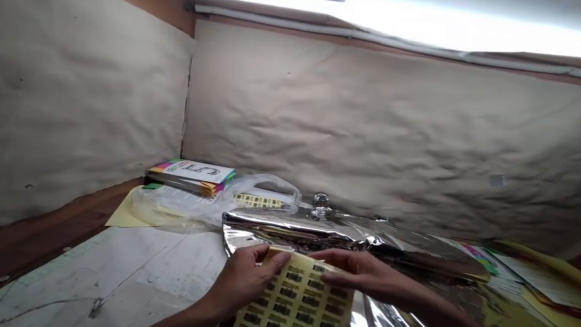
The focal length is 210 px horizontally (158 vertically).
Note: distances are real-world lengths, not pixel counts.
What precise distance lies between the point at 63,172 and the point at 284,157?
488 millimetres

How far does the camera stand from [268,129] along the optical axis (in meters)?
0.595

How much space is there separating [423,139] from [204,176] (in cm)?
57.1

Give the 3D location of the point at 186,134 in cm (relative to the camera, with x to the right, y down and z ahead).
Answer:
(-33.2, -12.2, 63.9)

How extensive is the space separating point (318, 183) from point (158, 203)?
17.64 inches

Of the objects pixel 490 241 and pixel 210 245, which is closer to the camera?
pixel 210 245

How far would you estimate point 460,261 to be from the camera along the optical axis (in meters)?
0.537

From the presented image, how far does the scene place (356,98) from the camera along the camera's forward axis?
1.800 ft

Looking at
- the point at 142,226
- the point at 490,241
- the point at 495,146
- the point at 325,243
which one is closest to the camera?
the point at 142,226

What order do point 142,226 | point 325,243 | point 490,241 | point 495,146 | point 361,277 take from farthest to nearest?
point 490,241 > point 495,146 > point 325,243 > point 142,226 > point 361,277

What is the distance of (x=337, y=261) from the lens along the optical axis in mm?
322

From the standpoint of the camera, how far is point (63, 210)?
1.143ft

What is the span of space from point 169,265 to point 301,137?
488mm

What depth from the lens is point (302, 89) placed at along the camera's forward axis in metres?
0.549

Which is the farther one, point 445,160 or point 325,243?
point 445,160

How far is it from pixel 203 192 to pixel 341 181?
0.402m

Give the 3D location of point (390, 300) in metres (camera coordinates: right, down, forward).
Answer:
(0.121, 0.222, 0.252)

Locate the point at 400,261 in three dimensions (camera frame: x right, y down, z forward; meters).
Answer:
(0.239, 0.288, 0.469)

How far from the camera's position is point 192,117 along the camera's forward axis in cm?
61.2

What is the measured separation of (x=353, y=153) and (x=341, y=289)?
42.7 cm

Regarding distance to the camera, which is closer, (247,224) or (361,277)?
(361,277)

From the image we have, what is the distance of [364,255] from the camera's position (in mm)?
311

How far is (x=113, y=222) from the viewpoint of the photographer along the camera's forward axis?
0.375 m
